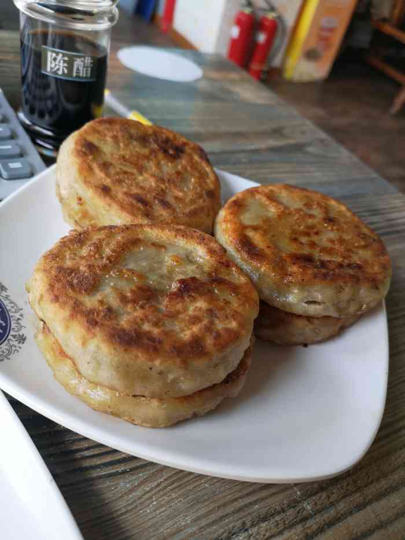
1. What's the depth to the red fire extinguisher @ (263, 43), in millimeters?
4421
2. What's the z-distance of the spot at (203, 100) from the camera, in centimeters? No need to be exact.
232
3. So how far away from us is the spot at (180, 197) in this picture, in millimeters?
1540
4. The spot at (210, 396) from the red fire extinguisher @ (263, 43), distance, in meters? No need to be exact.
3.51
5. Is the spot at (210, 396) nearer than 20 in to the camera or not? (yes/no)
no
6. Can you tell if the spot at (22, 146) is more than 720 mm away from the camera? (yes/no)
yes
